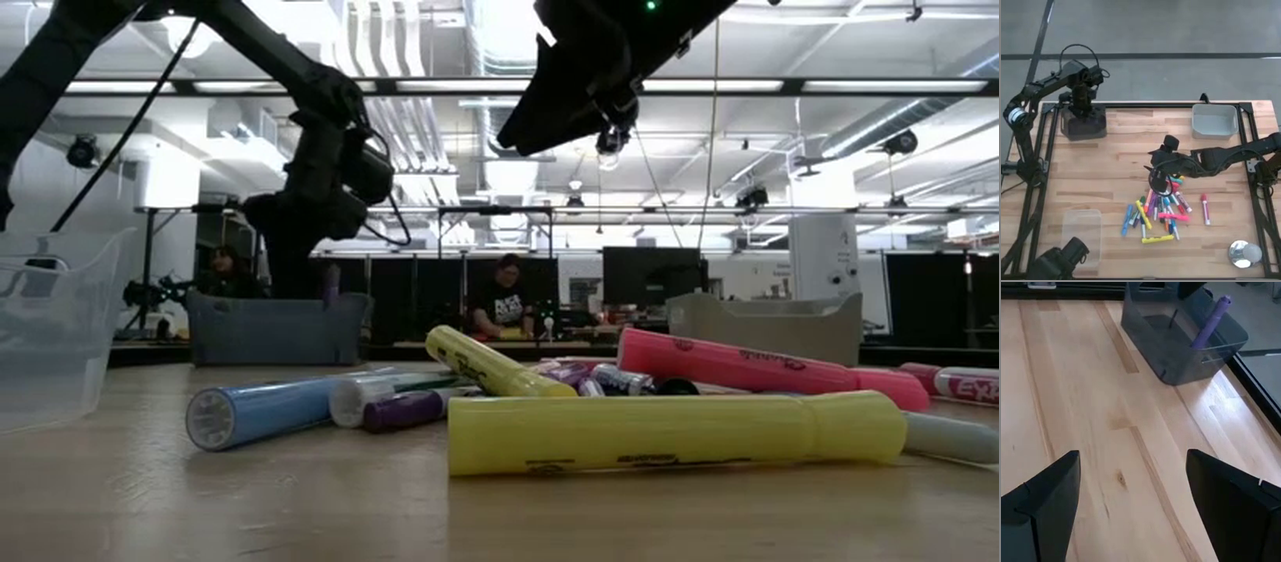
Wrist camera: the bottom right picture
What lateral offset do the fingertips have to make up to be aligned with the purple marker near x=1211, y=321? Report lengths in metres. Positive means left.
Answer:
-0.129
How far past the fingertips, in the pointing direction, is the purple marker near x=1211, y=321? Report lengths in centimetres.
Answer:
30.3
